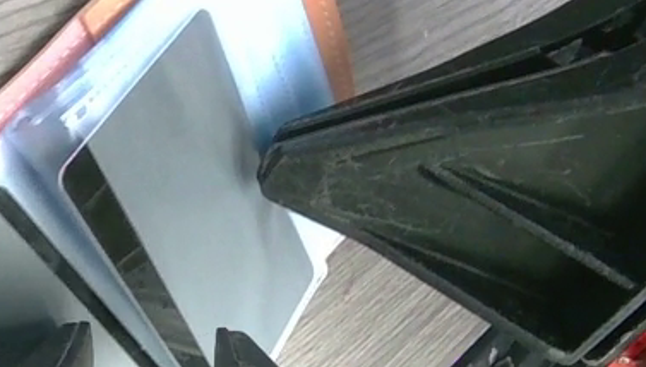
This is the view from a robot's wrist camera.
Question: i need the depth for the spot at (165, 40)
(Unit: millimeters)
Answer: Its depth is about 152 mm.

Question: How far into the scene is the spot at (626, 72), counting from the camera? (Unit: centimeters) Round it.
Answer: Somewhere near 15 cm.

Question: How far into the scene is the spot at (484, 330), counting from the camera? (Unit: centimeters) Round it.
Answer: About 33 cm.

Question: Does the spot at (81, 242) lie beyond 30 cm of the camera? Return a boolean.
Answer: false

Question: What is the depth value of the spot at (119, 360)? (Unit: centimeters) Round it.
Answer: Close to 16 cm.

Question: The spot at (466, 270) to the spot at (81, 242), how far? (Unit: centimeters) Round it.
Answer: It's about 9 cm.

